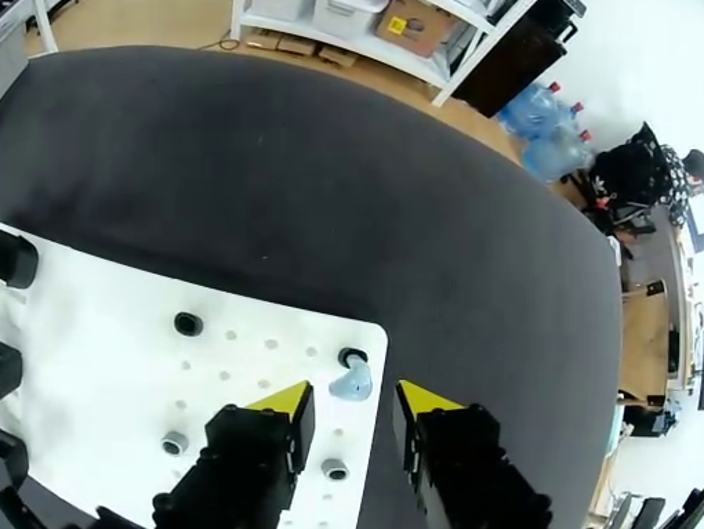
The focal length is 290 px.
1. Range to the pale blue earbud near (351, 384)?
11.0cm
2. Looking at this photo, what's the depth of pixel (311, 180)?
16.7cm
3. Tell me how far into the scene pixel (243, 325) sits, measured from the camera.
12.8cm
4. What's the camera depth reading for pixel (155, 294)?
11.8cm
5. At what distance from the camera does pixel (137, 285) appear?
11.6cm
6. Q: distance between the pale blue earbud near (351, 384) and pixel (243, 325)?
5.7cm
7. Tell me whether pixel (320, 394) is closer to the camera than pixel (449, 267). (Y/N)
Y
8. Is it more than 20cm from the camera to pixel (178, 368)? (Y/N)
N
